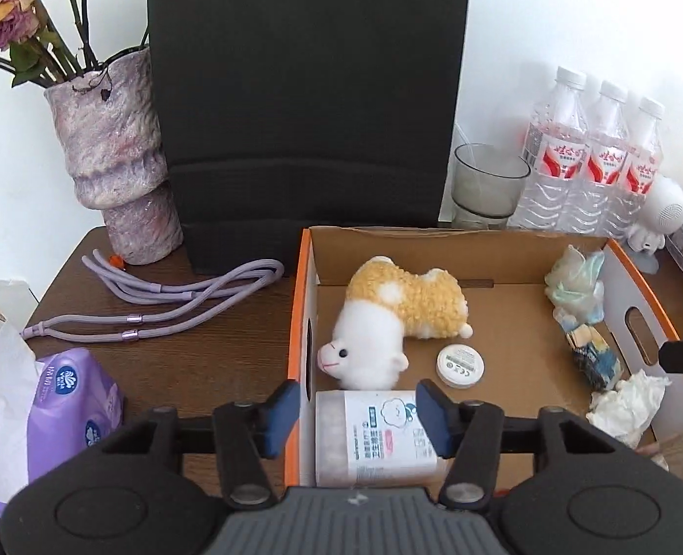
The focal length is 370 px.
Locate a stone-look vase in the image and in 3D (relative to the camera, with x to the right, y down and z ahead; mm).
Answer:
[115,159], at (-218, -115, 292)

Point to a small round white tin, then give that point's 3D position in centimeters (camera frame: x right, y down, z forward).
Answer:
(460, 366), at (9.7, 7.3, 28.3)

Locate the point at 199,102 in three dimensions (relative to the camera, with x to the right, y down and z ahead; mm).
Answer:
(-119, -146, 265)

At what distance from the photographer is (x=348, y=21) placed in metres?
0.218

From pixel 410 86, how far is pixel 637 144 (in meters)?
0.299

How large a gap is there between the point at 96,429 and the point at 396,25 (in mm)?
359

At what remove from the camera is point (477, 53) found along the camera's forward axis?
12.17 inches

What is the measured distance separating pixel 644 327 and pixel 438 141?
27.1cm

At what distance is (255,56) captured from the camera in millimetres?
241

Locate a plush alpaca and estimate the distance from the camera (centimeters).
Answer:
[394,321], 27.7 centimeters

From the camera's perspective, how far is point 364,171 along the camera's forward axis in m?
0.302

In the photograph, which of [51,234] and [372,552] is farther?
[51,234]

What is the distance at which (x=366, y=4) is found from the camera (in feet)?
0.681

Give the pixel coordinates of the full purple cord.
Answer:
(162, 297)

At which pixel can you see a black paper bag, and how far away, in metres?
(306, 115), 0.272 metres

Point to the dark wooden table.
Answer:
(203, 356)

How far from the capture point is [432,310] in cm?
28.6

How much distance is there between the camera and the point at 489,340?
312 millimetres

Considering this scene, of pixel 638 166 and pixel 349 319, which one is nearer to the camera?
pixel 349 319

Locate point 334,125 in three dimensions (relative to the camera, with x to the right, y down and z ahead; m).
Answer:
(-0.007, -0.121, 0.277)

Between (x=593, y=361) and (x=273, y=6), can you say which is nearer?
(x=273, y=6)

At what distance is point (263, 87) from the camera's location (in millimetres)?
257

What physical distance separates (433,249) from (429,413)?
23.9cm
